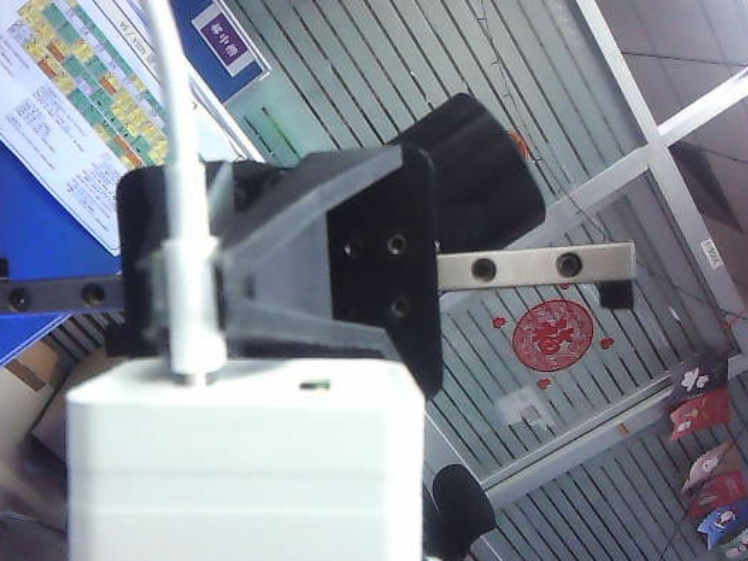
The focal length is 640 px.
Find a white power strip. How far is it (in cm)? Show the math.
Location: (246, 504)
Edge pixels: (70, 497), (419, 497)
Span in the image = 419 - 70 = 349 px
True span: about 4.0 cm
Depth = focal length * true span / span in the image = 640 * 4.0 / 349 = 7.3 cm
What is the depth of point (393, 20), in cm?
229.2
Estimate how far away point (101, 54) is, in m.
0.724
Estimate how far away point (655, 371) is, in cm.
291.2
